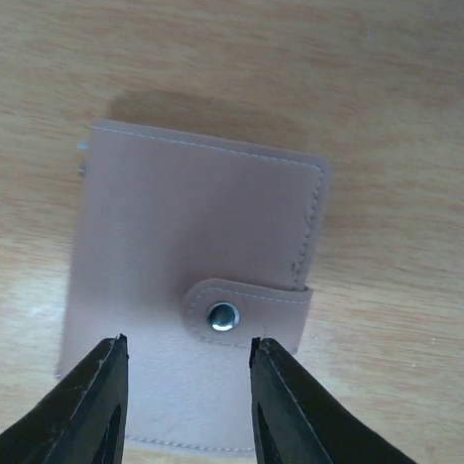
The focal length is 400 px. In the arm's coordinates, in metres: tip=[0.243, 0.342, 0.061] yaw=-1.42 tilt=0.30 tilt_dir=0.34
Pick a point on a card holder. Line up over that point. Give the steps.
Card holder: at (197, 231)
Spot straight below the gripper: (194, 316)
Offset right in the image ≈ 0.000 m
Offset up in the image ≈ 0.026 m
Image right, in the arm's axes = (cos(yaw), sin(yaw)) = (cos(-1.42), sin(-1.42)) = (0.150, -0.989)
Image up, in the arm's axes = (-sin(yaw), cos(yaw)) = (0.989, 0.150)
Move = offset right × image right + offset up × image up = 0.000 × (0.150, -0.989) + 0.026 × (0.989, 0.150) = (0.026, 0.004) m
New position = tip + move = (0.243, 0.342) + (0.026, 0.004) = (0.269, 0.346) m
Length of the move = √(0.026² + 0.004²) = 0.026 m
Lined up already (within 0.02 m)? 0.026 ≥ 0.02, so no
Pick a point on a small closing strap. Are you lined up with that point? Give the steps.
Small closing strap: at (271, 313)
Spot straight below the gripper: (194, 316)
Offset right in the image ≈ 0.023 m
Offset up in the image ≈ 0.001 m
Image right, in the arm's axes = (cos(yaw), sin(yaw)) = (cos(-1.42), sin(-1.42)) = (0.150, -0.989)
Image up, in the arm's axes = (-sin(yaw), cos(yaw)) = (0.989, 0.150)
Move = offset right × image right + offset up × image up = 0.023 × (0.150, -0.989) + 0.001 × (0.989, 0.150) = (0.004, -0.023) m
New position = tip + move = (0.243, 0.342) + (0.004, -0.023) = (0.247, 0.319) m
Length of the move = √(0.004² + (-0.023)²) = 0.023 m
Lined up (within 0.02 m)? 0.023 ≥ 0.02, so no
